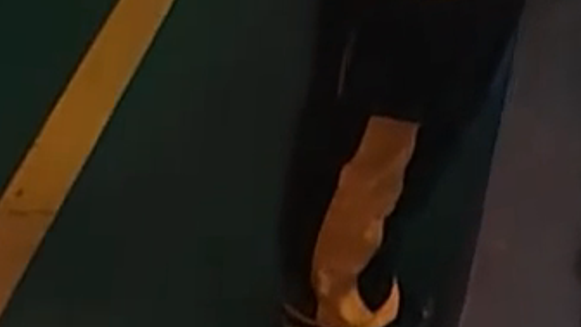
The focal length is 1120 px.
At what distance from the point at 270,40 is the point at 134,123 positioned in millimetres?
399

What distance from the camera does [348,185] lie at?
1252 millimetres

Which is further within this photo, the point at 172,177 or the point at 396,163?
the point at 172,177

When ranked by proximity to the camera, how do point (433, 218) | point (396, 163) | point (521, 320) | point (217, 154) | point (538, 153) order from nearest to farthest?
point (521, 320)
point (538, 153)
point (396, 163)
point (433, 218)
point (217, 154)

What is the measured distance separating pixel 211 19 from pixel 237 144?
0.23m

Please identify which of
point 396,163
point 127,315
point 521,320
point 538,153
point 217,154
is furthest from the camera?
point 127,315

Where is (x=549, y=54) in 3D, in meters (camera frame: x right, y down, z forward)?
(0.262, -0.110, 1.121)

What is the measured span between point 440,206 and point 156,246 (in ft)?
1.69

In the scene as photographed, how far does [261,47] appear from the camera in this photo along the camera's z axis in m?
1.34

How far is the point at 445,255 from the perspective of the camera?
143.4cm

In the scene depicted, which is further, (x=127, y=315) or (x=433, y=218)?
(x=127, y=315)

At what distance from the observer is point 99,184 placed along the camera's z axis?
1.72 meters

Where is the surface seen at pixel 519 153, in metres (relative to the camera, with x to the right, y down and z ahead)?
(0.200, -0.009, 0.974)

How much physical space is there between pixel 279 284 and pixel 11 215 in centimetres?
40.6

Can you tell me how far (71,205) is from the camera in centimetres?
175.8

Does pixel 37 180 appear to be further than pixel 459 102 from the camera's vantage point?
Yes

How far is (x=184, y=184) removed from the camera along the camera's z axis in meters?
1.65

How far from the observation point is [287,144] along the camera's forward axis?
145.7 centimetres

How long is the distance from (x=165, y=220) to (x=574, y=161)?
2.859ft

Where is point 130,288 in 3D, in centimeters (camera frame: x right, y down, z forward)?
(-24.4, 19.0, 175.1)

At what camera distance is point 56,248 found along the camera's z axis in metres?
1.76

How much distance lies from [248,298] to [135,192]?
0.761ft

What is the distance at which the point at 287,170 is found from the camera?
149.4 cm
